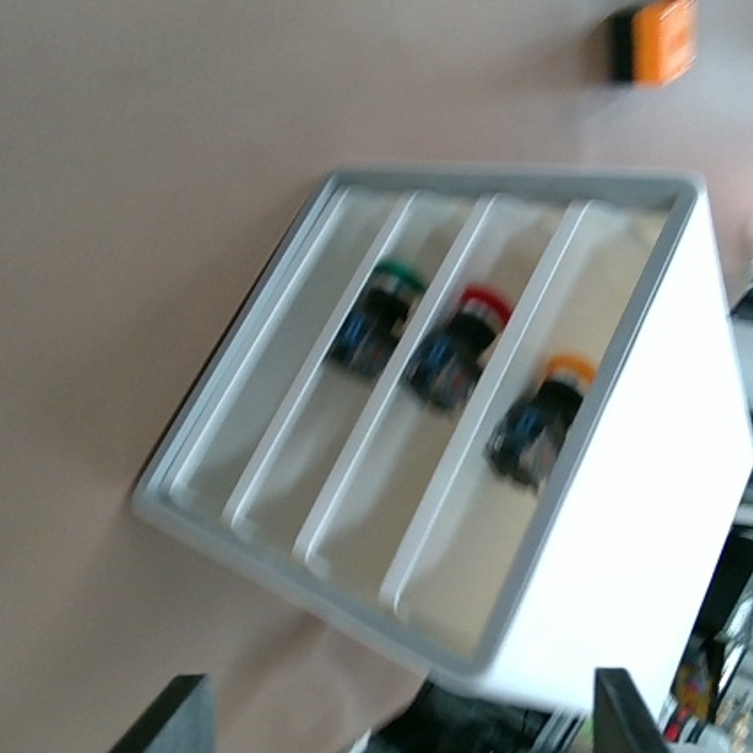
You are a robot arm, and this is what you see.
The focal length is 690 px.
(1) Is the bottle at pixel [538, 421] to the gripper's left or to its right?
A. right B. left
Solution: A
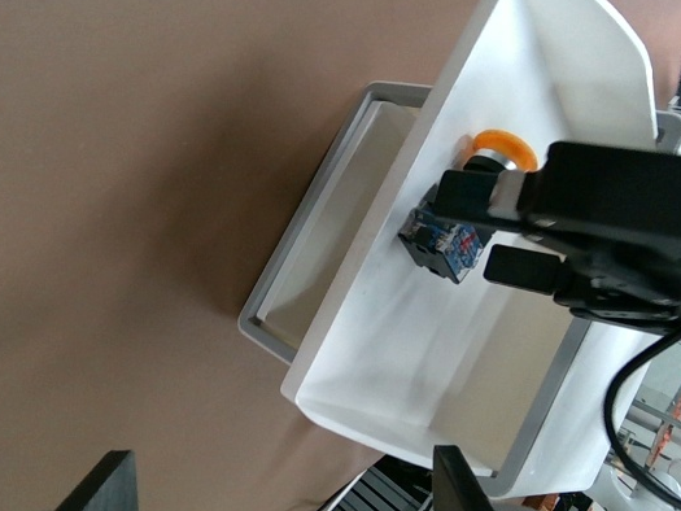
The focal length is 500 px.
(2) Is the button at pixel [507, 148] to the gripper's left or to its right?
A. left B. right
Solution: B
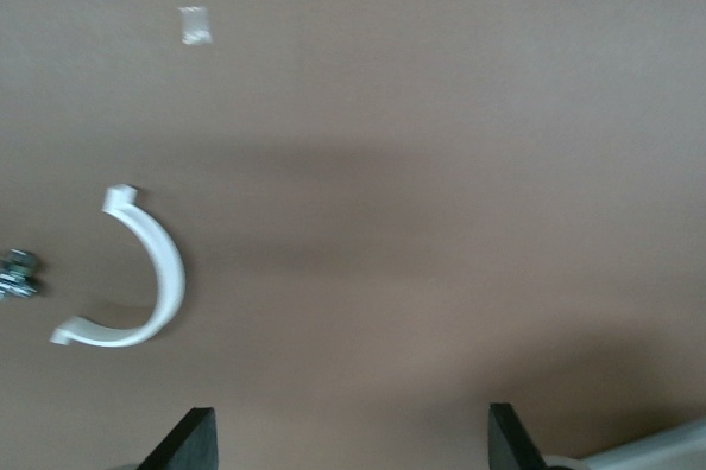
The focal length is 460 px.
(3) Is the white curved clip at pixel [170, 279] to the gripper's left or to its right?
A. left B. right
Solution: A
